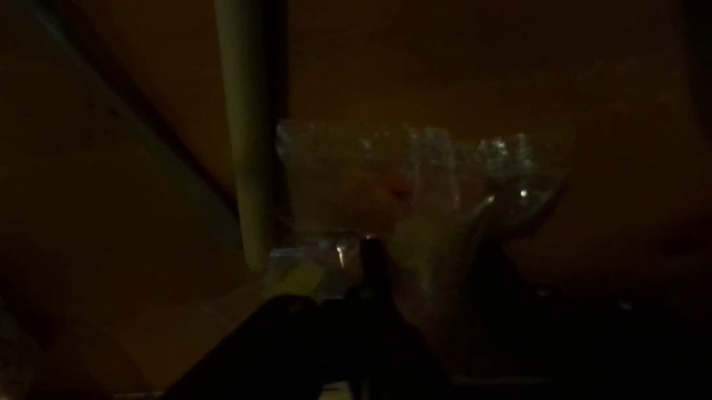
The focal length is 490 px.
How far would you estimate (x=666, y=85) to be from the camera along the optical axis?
13.8 cm

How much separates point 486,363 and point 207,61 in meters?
0.166

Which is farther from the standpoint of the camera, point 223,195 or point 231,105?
point 223,195

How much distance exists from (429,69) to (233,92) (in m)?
0.056

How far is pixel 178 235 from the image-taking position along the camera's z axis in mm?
185

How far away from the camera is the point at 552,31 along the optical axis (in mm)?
130

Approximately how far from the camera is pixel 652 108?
14.2 cm

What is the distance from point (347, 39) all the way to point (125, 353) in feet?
0.633

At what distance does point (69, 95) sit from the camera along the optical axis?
151 millimetres

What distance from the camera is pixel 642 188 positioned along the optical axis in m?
0.159

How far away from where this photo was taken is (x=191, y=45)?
5.46 inches

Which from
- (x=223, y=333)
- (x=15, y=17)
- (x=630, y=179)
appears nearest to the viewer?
(x=15, y=17)

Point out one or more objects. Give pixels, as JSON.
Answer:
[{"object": "clear plastic bag", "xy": [432, 185]}]

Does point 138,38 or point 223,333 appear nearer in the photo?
point 138,38

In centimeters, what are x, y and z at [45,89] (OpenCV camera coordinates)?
(-9.6, -3.5, 15.0)

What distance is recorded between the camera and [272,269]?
185mm

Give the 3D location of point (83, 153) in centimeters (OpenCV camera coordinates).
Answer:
(-9.3, -1.6, 16.4)

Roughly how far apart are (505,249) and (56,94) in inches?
6.24
